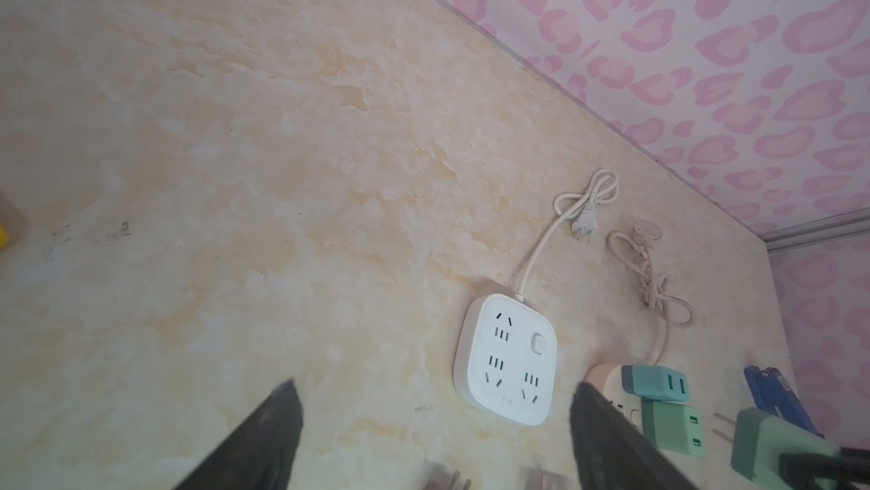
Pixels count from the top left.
Sliding the plug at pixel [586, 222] straight sideways out of the frame, which way is the shorter trip, right or left?
Answer: right
After mirroring the image top-to-bottom, on which side of the gripper, left or right, would the square white power strip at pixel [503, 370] sit?
Answer: right
To push the square white power strip toward the gripper, which side of it should your hand go on, right or left, as seen from the camera?
Answer: right
If the plug is the target, which direction of camera turn would worsen the aim, left or right?
Answer: left
